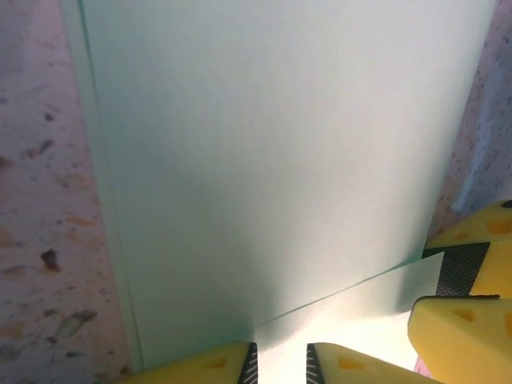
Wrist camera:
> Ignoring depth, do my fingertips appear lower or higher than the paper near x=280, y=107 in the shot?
lower
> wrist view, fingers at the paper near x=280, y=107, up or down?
up
